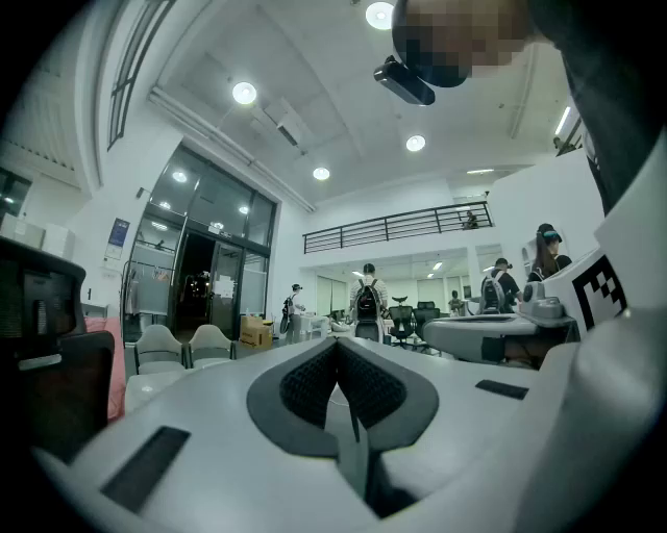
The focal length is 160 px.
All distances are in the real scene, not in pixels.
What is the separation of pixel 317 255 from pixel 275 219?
1.862m

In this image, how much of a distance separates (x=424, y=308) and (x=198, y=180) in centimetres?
568.4

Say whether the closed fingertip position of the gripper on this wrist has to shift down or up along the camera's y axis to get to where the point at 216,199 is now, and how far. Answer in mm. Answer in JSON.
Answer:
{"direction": "up", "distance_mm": 1646}

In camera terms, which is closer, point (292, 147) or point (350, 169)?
point (292, 147)

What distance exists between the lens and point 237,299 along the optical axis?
12.037 feet

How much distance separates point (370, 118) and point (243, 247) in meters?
4.876

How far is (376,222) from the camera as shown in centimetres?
467.9

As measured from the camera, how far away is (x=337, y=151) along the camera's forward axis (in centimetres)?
427.5

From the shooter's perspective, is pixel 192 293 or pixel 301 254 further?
pixel 301 254

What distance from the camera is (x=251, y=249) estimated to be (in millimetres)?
4157

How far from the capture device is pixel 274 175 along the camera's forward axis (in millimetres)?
4227

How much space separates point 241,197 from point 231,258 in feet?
5.940

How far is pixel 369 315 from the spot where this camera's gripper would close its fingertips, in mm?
1946

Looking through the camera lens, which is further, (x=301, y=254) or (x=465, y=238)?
(x=301, y=254)

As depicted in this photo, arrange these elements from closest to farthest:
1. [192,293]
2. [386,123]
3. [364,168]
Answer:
[192,293]
[386,123]
[364,168]

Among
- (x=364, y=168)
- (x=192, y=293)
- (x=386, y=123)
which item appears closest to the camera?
(x=192, y=293)

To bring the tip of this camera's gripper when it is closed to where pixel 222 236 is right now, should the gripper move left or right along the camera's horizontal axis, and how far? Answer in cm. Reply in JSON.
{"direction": "left", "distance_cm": 275.9}

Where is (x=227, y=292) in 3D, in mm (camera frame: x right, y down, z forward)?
(-2638, 768, 3477)

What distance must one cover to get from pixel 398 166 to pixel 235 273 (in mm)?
5847

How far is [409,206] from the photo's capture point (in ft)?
14.154

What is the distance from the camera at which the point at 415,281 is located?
7.197m

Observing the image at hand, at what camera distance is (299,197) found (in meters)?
5.252

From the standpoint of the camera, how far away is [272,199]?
4.841m

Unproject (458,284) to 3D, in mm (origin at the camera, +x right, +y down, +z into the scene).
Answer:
(6094, 1137, 6440)

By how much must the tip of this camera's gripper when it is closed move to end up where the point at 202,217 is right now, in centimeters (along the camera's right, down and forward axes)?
(-307.7, -110.4, 289.7)

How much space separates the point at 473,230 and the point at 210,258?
657.8 centimetres

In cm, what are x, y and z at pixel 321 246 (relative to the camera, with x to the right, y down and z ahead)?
(-39.7, -53.2, 539.0)
